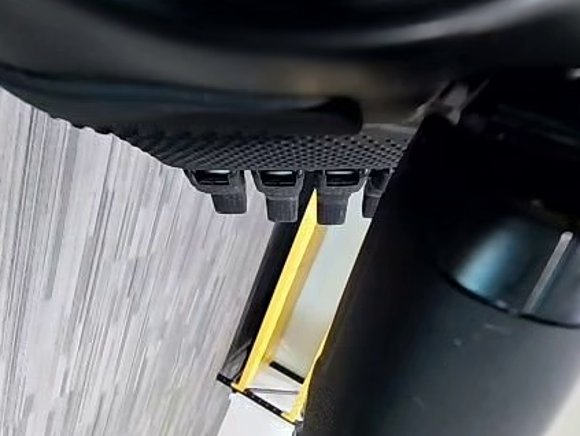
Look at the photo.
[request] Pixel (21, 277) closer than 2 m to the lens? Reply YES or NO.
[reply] YES
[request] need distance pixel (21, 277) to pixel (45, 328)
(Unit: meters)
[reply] Close to 0.200 m.
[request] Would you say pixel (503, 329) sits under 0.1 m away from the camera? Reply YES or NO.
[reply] YES
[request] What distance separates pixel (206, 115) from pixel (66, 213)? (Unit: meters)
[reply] Close to 1.061 m.
